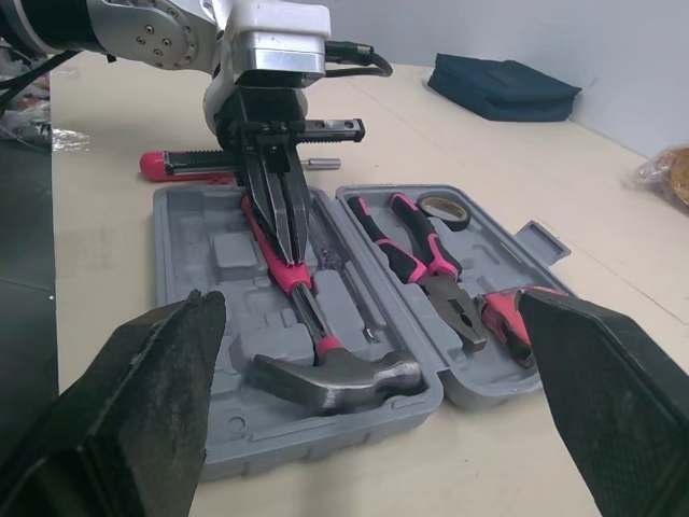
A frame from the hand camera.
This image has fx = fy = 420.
[INFO] camera-to-pixel column 174, row 439 distance (centimeters): 6.9
[INFO] shallower of pixel column 365, row 363 and pixel column 122, row 278: pixel column 365, row 363
[INFO] direct distance pixel column 122, row 278–pixel column 365, row 363 (centimeters): 15.2
[INFO] Distance (pixel column 395, row 445, pixel column 138, row 359) (centimeters): 16.4
[INFO] more remote of pixel column 395, row 445 and pixel column 138, row 359: pixel column 395, row 445
[INFO] pixel column 333, row 282 vs pixel column 331, row 397 closest: pixel column 331, row 397
[INFO] 3D dist pixel column 331, row 397 to pixel column 333, row 282 (centimeters): 8.2
